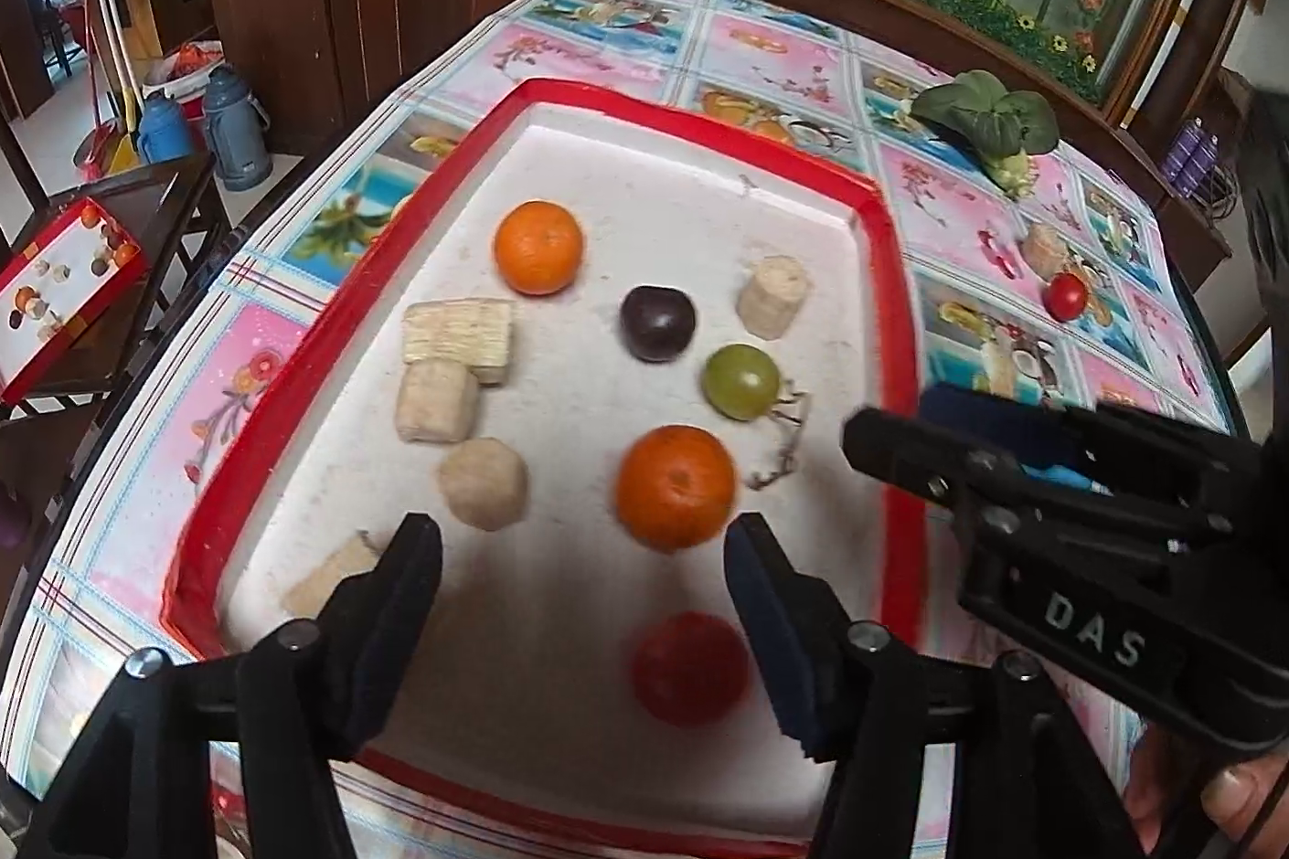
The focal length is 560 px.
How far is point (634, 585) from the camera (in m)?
0.16
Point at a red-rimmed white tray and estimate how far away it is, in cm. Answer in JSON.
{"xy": [896, 334], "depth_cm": 20.4}
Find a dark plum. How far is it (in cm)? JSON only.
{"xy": [658, 322], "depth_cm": 19.0}
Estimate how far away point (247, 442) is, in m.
0.14
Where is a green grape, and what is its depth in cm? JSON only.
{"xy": [740, 381], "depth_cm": 18.1}
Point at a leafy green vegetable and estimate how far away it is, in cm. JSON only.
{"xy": [992, 119], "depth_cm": 33.0}
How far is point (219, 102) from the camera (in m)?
1.10
